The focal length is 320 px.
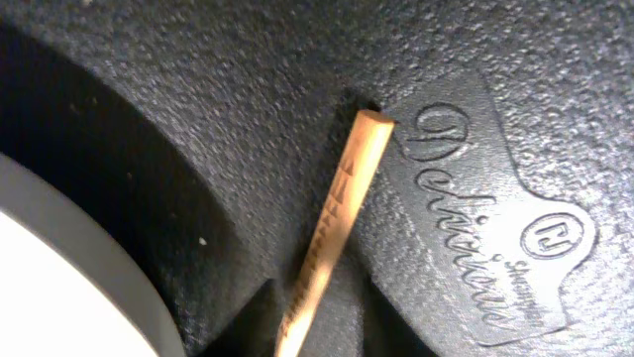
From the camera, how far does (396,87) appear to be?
0.069m

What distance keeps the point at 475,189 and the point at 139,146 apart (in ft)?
0.279

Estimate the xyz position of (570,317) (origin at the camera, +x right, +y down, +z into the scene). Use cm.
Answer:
(7.5, 4.1, 9.3)

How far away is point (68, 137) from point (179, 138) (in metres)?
0.031

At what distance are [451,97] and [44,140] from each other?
10.3 cm

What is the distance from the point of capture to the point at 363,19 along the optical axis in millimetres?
64

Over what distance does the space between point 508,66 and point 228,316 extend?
0.107 meters

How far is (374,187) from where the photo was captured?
3.19 inches

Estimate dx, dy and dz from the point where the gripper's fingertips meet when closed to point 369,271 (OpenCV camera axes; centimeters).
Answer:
(1.6, -0.8, -0.1)

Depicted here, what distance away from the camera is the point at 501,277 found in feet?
0.293

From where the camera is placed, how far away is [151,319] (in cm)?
9.0

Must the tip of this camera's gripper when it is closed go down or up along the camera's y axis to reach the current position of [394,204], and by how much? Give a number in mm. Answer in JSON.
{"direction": "up", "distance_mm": 28}

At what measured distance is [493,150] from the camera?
2.88 inches

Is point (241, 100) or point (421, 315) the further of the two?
point (421, 315)

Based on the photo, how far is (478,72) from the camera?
6.6 centimetres

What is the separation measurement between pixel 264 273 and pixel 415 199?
5.0cm

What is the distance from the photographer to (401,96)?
70 millimetres

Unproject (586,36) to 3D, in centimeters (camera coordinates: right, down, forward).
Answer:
(5.2, -2.7, 6.1)

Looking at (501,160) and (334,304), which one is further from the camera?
(334,304)

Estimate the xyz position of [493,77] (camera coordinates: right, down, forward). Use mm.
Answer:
(37, -21, 66)

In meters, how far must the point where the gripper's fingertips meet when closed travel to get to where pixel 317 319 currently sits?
0.015

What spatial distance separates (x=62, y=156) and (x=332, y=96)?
0.245 ft

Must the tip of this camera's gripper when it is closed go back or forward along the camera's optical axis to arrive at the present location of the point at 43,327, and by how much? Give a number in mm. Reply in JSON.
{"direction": "forward", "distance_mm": 18}

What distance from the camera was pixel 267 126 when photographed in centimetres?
7.6

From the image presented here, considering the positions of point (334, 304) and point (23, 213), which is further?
point (334, 304)
